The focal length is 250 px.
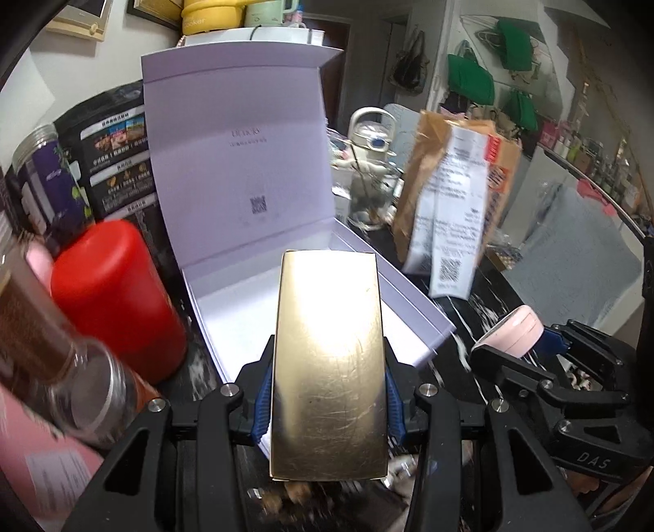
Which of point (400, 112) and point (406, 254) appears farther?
point (400, 112)

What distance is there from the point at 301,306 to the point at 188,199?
0.687 ft

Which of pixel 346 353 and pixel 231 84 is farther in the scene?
pixel 231 84

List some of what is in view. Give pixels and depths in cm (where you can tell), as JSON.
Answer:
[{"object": "glass teapot", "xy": [368, 163]}, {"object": "compact", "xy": [513, 331], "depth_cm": 10.3}, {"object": "long receipt", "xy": [453, 204], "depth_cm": 30.2}, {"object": "flat gold box", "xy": [329, 368], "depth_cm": 9.1}, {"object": "red canister", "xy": [110, 294], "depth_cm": 12.8}, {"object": "open lilac gift box", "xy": [229, 303], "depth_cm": 29.4}]

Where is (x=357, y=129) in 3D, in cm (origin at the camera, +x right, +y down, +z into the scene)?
(6.1, -29.0, 43.1)

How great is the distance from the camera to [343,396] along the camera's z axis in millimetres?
86

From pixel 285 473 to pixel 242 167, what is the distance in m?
0.277

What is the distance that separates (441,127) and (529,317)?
0.872ft

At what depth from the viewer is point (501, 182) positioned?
0.282 meters

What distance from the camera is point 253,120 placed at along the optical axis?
23.6cm

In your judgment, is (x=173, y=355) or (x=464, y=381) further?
(x=464, y=381)

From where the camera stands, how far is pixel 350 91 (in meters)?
2.814

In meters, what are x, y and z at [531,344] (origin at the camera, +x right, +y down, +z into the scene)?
(0.111, 0.036, 0.098)

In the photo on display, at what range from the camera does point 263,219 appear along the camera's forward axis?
29.1cm

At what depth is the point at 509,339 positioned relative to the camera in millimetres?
103

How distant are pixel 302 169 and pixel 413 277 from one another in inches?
8.85

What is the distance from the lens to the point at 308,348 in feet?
0.309

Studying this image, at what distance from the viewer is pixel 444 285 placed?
339 millimetres
